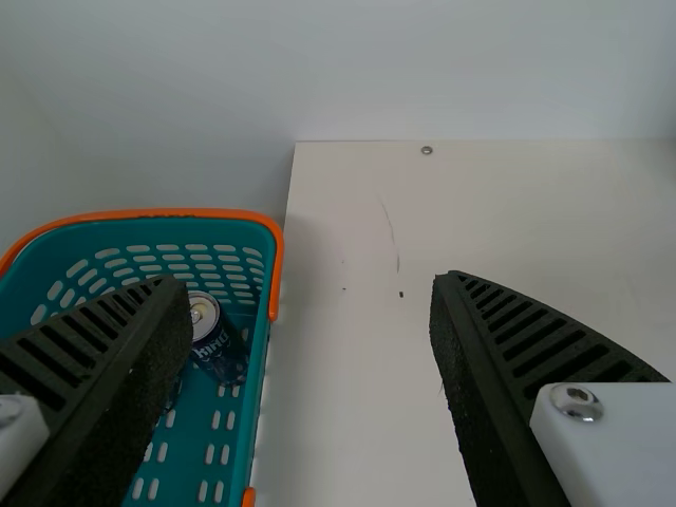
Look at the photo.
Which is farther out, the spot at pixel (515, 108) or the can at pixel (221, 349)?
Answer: The spot at pixel (515, 108).
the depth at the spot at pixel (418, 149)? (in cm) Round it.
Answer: 52 centimeters.
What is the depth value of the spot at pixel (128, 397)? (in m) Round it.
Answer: 0.08 meters.
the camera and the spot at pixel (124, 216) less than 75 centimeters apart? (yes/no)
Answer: Yes.
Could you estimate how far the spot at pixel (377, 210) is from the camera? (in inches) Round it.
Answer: 19 inches.
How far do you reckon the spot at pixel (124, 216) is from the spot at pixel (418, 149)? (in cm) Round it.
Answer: 35 centimeters.
